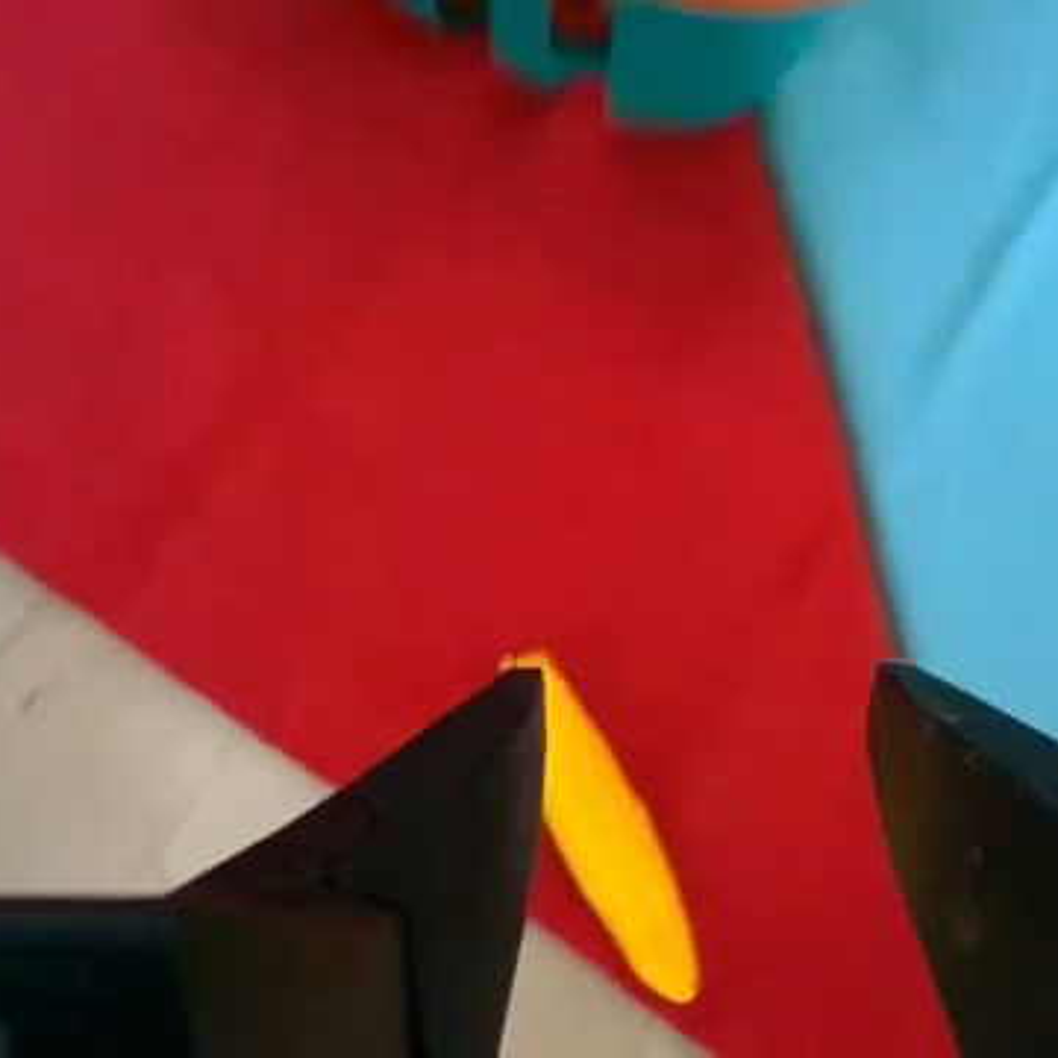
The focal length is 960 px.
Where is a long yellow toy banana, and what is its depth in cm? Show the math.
Position in the image: (598, 818)
Edges: (560, 847), (645, 808)
Apparent size = √((645 − 560)² + (847 − 808)²) = 94 px
True size ≈ 1.8 cm
Depth = focal length × true size / apparent size = 960 × 1.8 / 94 = 18.4 cm
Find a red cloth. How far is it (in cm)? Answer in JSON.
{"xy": [315, 336], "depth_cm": 19.9}
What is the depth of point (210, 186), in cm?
20.5
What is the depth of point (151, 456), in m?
0.188
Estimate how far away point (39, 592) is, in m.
0.179
